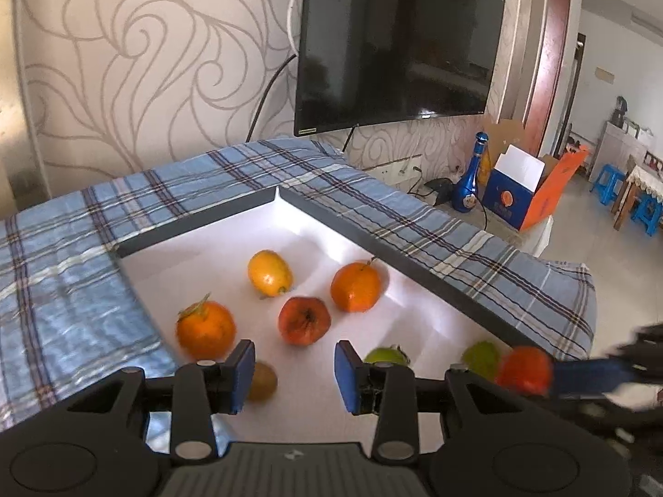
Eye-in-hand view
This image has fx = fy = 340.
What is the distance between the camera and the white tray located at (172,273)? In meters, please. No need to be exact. 0.27 m
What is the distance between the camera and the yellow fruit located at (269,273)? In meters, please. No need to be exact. 0.25 m
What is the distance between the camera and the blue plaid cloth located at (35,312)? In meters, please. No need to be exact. 0.23 m
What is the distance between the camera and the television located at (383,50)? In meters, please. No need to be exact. 0.61 m
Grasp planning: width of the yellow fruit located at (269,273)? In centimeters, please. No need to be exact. 3 cm
